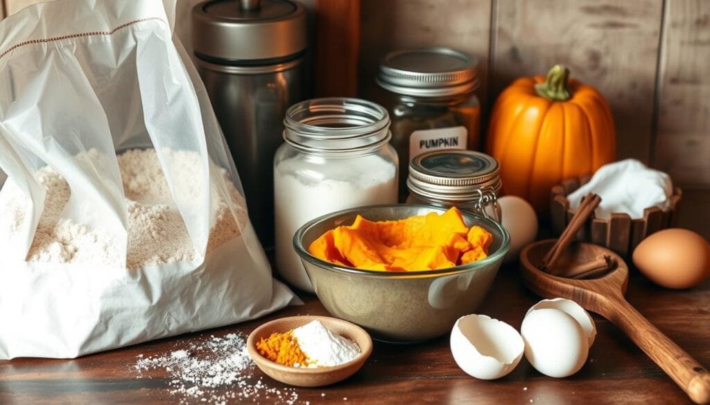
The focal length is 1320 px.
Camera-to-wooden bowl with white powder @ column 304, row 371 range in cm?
89.8
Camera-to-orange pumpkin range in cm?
112.3
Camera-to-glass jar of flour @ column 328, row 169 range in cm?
101.8
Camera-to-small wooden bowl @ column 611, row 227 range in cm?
106.1
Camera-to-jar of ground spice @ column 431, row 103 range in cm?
110.4
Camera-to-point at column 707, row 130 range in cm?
121.8
